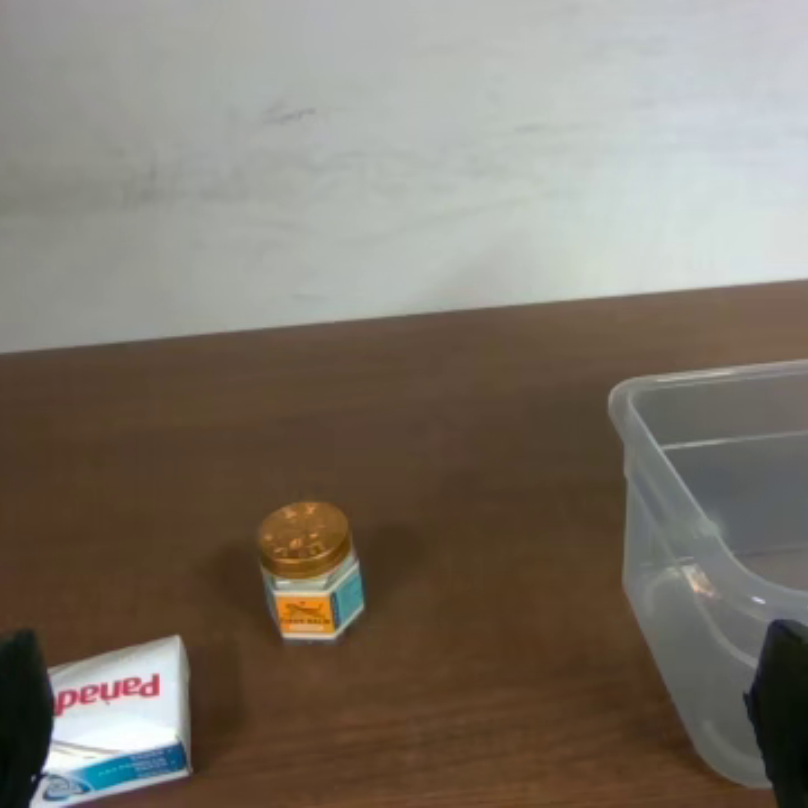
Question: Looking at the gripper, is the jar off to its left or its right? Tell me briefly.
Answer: Left for the jar.

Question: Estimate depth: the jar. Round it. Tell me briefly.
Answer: Looks like 12 in.

